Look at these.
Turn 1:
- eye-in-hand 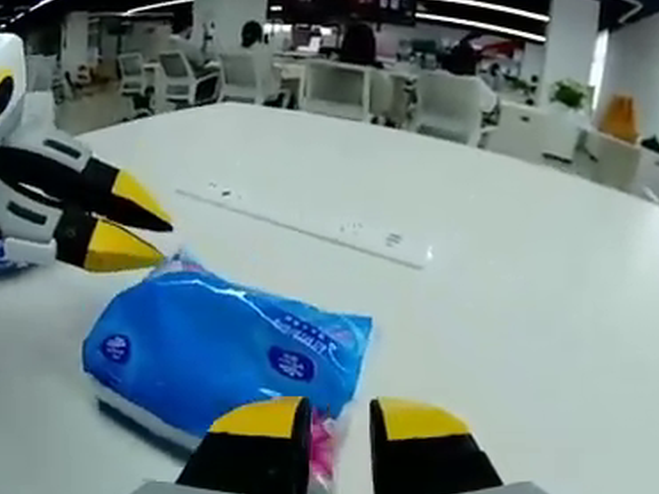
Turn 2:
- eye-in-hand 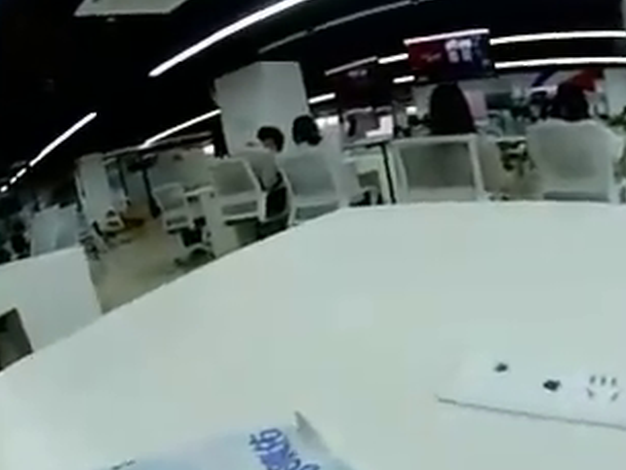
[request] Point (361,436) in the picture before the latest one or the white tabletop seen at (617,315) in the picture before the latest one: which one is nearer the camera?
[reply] point (361,436) in the picture before the latest one
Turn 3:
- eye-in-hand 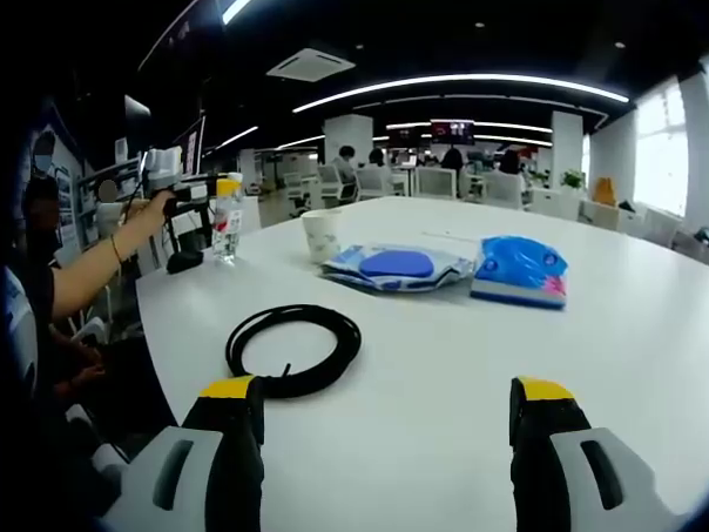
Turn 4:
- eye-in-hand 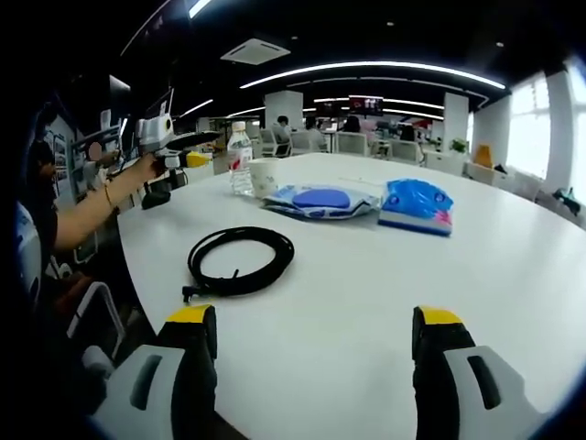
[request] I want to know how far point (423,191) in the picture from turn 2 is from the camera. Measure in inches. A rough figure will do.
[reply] approx. 91in
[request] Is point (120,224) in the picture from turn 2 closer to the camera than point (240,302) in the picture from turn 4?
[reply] no
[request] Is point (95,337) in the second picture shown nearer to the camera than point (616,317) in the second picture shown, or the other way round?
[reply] point (616,317) in the second picture shown
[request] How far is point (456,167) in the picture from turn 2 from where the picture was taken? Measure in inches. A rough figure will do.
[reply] approx. 86in
